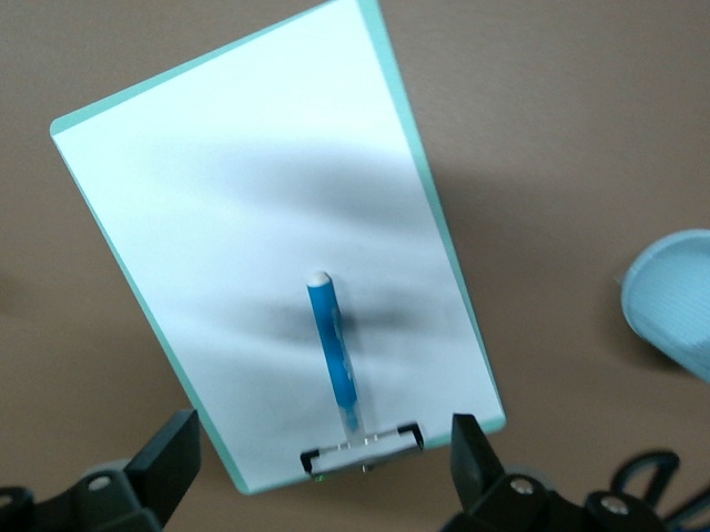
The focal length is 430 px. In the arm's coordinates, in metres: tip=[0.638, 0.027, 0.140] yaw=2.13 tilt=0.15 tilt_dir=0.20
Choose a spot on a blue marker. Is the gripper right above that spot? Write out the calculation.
Blue marker: at (322, 293)
Spot straight below the gripper: (350, 302)
Offset right in the image ≈ -0.018 m
Offset up in the image ≈ 0.011 m
Image right, in the arm's axes = (cos(yaw), sin(yaw)) = (cos(2.13), sin(2.13)) = (-0.531, 0.848)
Image up, in the arm's axes = (-sin(yaw), cos(yaw)) = (-0.848, -0.531)
Move = offset right × image right + offset up × image up = -0.018 × (-0.531, 0.848) + 0.011 × (-0.848, -0.531) = (0.000, -0.021) m
Target = tip + move = (0.638, 0.027) + (0.000, -0.021) = (0.638, 0.006) m
Length of the move = √(0.000² + (-0.021)²) = 0.021 m
Lined up (within 0.02 m)? 0.021 ≥ 0.02, so no
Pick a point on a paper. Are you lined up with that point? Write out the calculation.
Paper: at (262, 165)
Spot straight below the gripper: (350, 302)
Offset right in the image ≈ -0.055 m
Offset up in the image ≈ 0.093 m
Image right, in the arm's axes = (cos(yaw), sin(yaw)) = (cos(2.13), sin(2.13)) = (-0.531, 0.848)
Image up, in the arm's axes = (-sin(yaw), cos(yaw)) = (-0.848, -0.531)
Move = offset right × image right + offset up × image up = -0.055 × (-0.531, 0.848) + 0.093 × (-0.848, -0.531) = (-0.050, -0.096) m
Target = tip + move = (0.638, 0.027) + (-0.050, -0.096) = (0.588, -0.069) m
Length of the move = √((-0.050)² + (-0.096)²) = 0.108 m
Lined up (within 0.02 m)? 0.108 ≥ 0.02, so no
